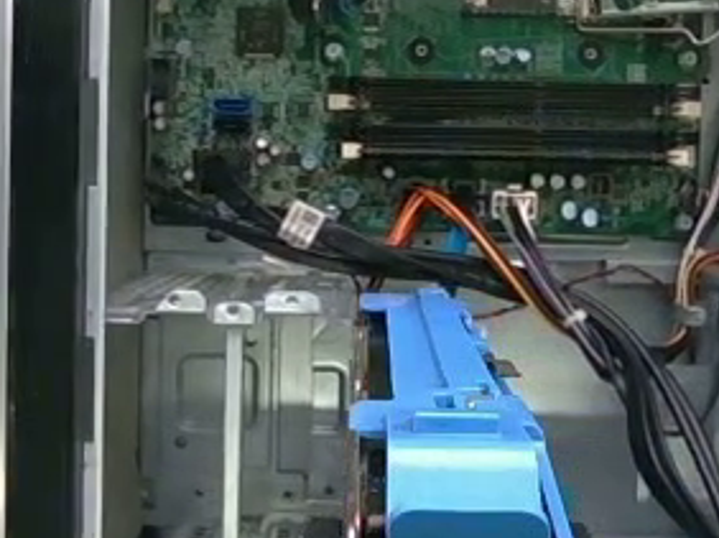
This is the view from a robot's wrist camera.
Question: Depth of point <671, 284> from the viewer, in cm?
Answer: Somewhere near 45.2 cm.

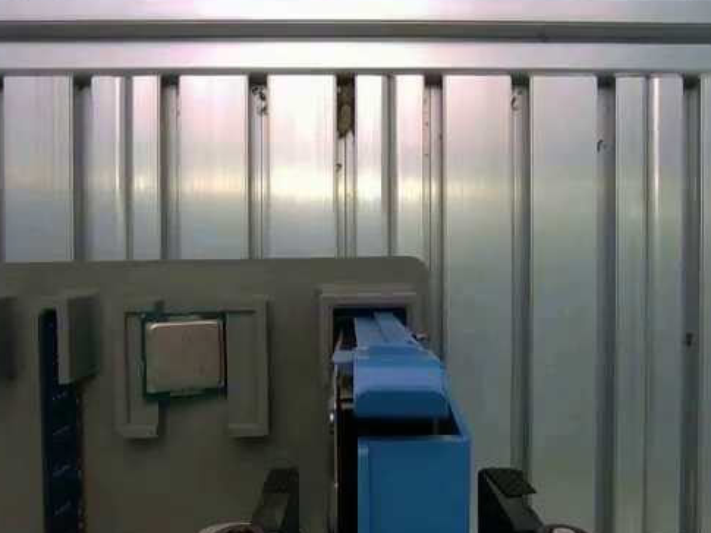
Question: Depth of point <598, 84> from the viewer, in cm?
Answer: Somewhere near 27.2 cm.

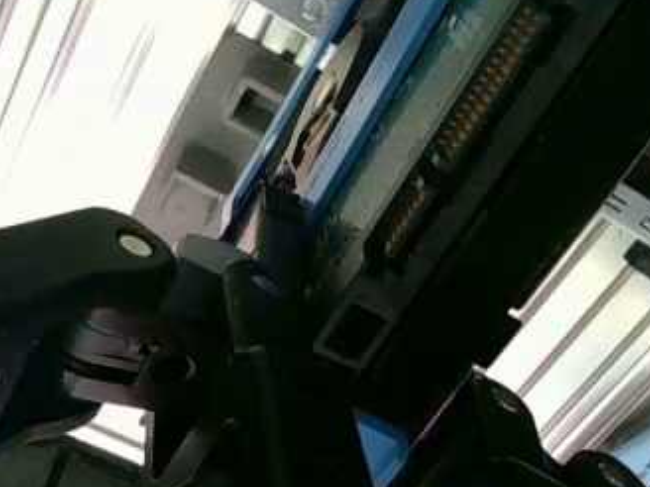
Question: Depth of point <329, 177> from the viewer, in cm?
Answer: Somewhere near 15.1 cm.

